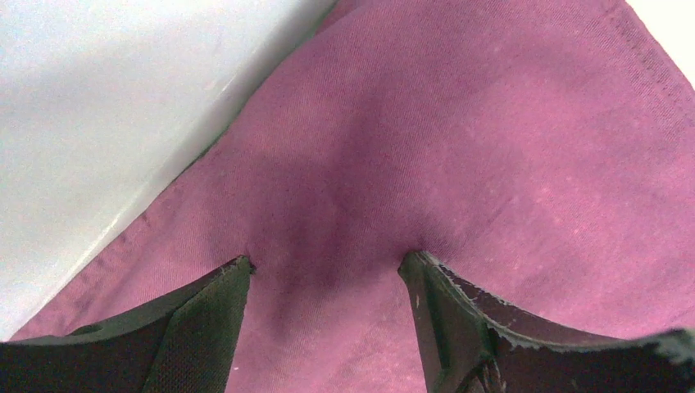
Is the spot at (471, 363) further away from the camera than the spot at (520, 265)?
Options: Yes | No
No
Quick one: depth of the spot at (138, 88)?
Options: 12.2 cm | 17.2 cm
12.2 cm
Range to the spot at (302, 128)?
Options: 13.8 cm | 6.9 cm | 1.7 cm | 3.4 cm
13.8 cm
